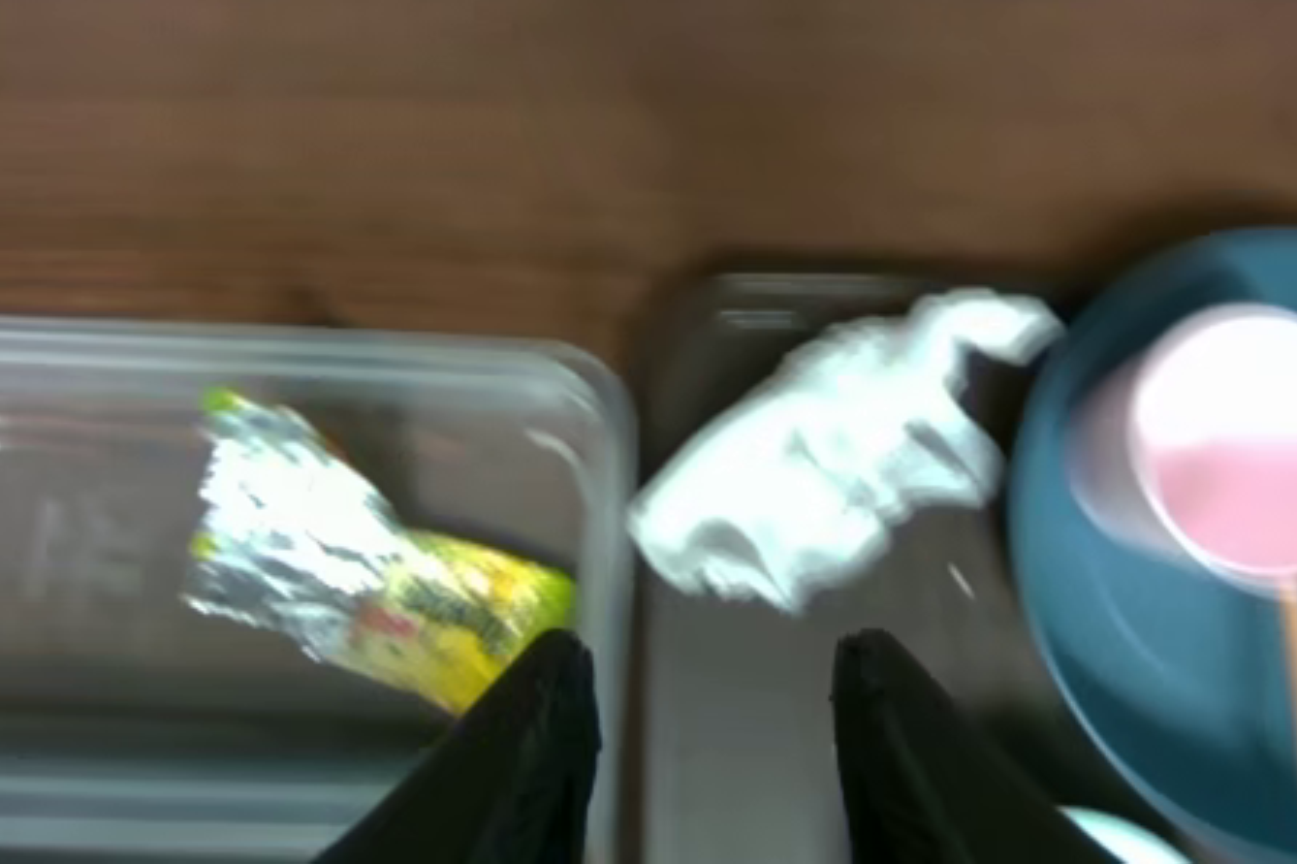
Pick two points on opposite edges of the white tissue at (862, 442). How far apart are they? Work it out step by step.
True size ~ 17.4 cm
Edges: (652, 564), (1057, 329)
Size in the image = sqrt((1057 - 652)**2 + (564 - 329)**2) = 468 px
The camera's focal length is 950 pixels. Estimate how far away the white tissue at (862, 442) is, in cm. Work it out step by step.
Depth = focal length * true size / size in the image = 950 * 17.4 / 468 = 35.3 cm
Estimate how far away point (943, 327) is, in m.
0.333
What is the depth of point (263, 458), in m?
0.315
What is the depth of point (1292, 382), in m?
0.281
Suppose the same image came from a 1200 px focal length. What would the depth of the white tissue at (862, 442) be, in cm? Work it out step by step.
Depth = focal length * true size / size in the image = 1200 * 17.4 / 468 = 44.6 cm
